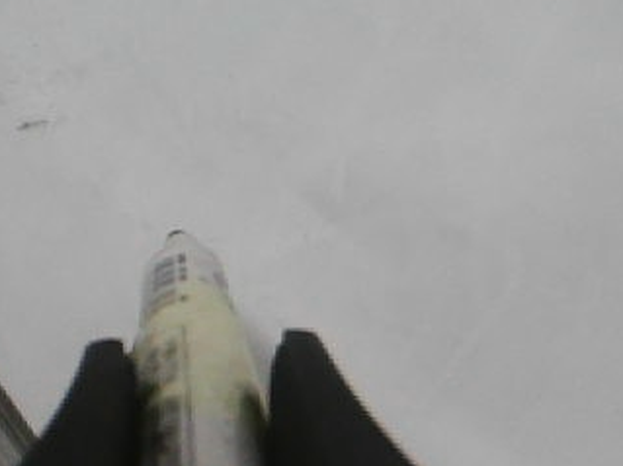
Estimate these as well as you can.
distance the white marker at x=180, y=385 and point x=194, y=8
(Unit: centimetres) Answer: 18.3 centimeters
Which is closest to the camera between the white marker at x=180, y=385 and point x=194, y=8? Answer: The white marker at x=180, y=385
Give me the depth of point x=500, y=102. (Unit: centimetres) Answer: 21.5 centimeters
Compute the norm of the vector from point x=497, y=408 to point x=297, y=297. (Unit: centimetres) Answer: 5.6 centimeters
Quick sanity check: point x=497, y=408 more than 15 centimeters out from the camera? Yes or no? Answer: Yes
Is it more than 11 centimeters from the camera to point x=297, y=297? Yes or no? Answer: Yes
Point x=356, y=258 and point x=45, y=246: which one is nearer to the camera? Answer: Point x=356, y=258
